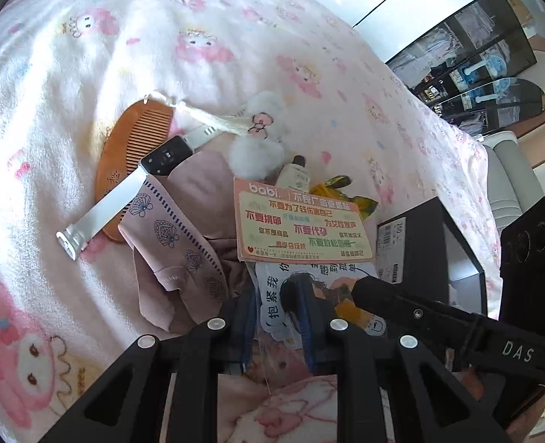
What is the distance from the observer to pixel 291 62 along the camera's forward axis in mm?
307

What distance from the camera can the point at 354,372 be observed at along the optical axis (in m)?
0.05

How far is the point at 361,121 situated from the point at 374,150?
0.212ft

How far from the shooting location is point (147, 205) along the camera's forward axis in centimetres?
13.8

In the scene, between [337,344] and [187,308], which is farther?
[187,308]

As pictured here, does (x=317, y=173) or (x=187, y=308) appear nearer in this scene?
(x=187, y=308)

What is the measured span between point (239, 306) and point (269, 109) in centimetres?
19.1

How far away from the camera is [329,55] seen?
0.41 metres

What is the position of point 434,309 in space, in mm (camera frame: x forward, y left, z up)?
(97, -89, -49)

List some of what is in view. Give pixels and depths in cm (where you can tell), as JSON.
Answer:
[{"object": "small bottle", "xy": [295, 174], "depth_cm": 21.4}, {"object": "watch", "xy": [163, 157], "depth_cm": 15.7}, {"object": "pink printed card", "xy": [298, 224], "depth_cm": 14.4}, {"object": "bedspread", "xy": [88, 70]}, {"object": "white cartoon sticker sheet", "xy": [272, 288], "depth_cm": 11.9}, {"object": "pink cloth", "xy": [186, 210], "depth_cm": 16.2}]

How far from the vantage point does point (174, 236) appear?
5.63 inches

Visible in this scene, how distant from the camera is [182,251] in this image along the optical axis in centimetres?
14.4

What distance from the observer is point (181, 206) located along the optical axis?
0.16m

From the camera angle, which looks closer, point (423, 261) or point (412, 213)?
point (423, 261)

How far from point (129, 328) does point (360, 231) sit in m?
0.17

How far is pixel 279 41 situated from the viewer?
12.44 inches

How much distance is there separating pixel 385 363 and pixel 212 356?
57 millimetres

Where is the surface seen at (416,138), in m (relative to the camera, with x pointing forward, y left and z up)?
(0.622, -0.478, 0.275)
